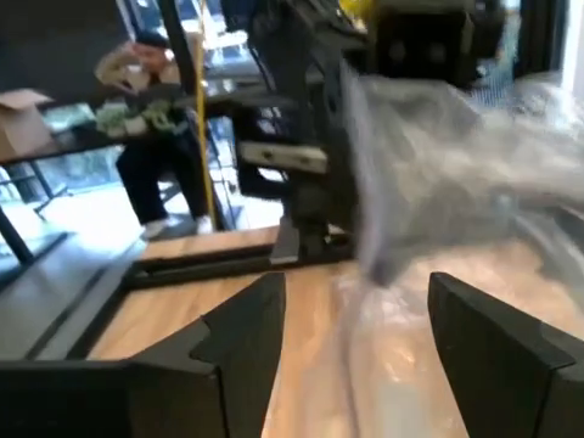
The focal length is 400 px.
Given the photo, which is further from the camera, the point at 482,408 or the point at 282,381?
the point at 282,381

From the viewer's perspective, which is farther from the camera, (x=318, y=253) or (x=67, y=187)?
(x=67, y=187)

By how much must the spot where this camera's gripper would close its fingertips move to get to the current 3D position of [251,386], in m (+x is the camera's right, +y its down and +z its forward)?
(-0.026, 0.010, -0.038)

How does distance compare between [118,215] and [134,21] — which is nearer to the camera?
[134,21]

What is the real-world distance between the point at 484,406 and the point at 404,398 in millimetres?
414

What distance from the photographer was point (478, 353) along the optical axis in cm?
7.5

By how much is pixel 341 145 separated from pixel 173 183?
271.5 centimetres

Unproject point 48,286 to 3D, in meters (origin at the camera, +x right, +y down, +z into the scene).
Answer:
(-1.548, 0.432, 2.620)

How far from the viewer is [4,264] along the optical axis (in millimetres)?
3007

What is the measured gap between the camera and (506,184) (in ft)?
0.564

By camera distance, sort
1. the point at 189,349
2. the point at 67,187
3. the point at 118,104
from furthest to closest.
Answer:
the point at 67,187 > the point at 118,104 > the point at 189,349

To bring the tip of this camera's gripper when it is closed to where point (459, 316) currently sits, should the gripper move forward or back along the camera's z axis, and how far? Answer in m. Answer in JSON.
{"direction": "back", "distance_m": 0.026}

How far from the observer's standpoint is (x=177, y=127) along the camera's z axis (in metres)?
1.964

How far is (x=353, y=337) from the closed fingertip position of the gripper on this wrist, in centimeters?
46.0

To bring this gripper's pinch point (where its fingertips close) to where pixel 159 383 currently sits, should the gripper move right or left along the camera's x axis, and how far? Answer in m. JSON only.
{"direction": "left", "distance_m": 0.032}

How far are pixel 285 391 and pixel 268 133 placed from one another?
378mm

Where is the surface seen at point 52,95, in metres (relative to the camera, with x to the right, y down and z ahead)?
(-1.836, -0.954, 3.179)

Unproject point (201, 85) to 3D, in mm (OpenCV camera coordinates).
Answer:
(-221, -329, 993)

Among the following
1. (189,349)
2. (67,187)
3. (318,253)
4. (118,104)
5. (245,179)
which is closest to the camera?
(189,349)

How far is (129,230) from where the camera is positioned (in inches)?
123.16

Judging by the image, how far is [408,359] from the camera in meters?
0.485

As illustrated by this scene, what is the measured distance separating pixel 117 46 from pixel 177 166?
4.257 ft

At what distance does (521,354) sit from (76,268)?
10.174 feet

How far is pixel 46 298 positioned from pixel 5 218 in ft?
2.423

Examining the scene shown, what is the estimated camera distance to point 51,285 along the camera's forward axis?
2.629m

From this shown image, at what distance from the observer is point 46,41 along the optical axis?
3014mm

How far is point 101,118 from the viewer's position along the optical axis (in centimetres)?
197.2
